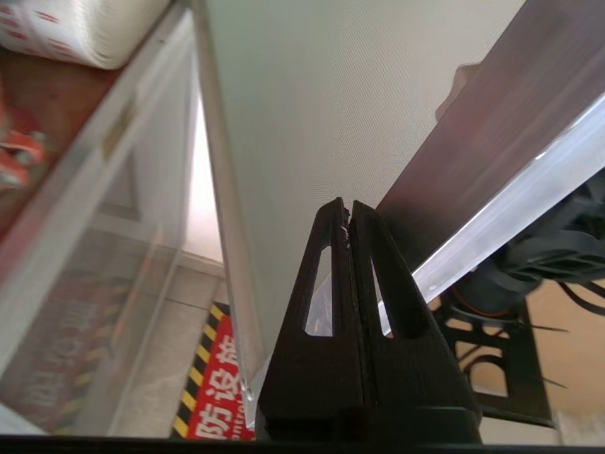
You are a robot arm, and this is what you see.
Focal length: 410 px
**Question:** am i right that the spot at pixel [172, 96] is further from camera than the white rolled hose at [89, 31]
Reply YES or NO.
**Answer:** YES

